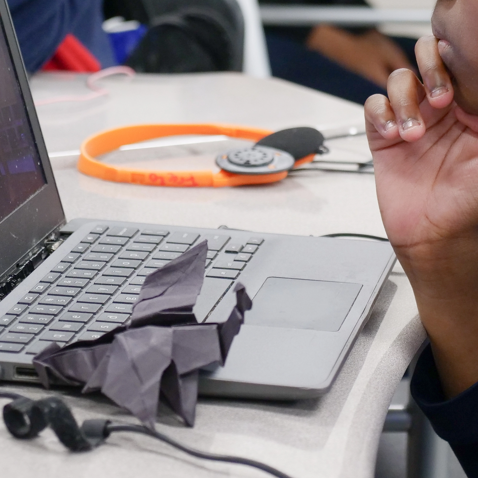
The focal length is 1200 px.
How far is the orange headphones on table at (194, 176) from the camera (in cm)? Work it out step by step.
Edges: (82, 172), (286, 172)
Physical size ≈ 19.5 cm
Size in pixels = 286 - 82 = 204 px
Depth = focal length * physical size / size in pixels = 1200 * 19.5 / 204 = 114.7 cm
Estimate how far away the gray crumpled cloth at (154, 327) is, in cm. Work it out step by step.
Edges: (34, 366), (206, 243)
Physical size ≈ 12.3 cm
Size in pixels = sqrt((206 - 34)^2 + (366 - 243)^2) = 211 px
Depth = focal length * physical size / size in pixels = 1200 * 12.3 / 211 = 70.0 cm
